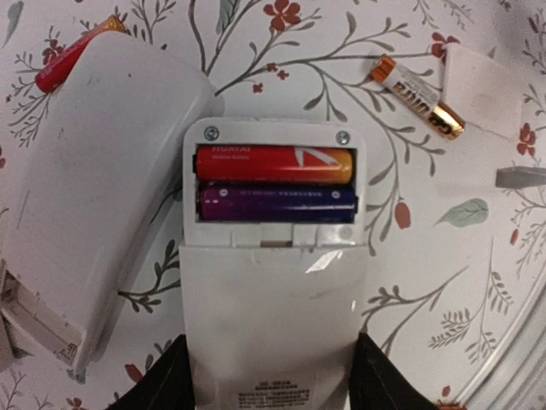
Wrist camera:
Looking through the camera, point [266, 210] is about 8.0 centimeters away.
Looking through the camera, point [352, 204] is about 8.1 centimeters away.
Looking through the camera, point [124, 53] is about 8.0 centimeters away.
